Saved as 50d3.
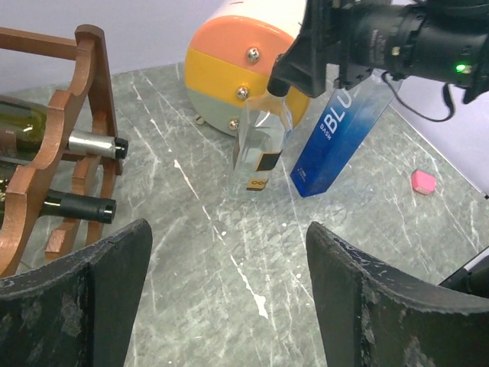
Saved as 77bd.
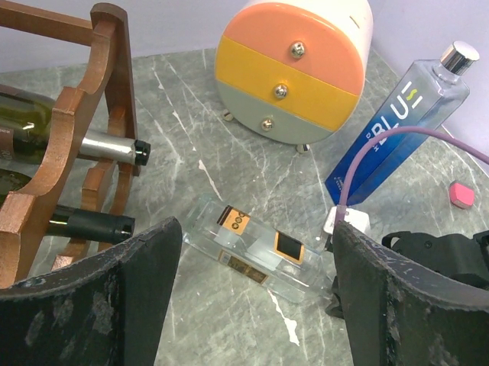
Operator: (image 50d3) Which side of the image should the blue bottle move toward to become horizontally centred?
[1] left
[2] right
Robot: 1
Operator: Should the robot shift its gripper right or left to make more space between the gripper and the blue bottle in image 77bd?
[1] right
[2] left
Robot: 2
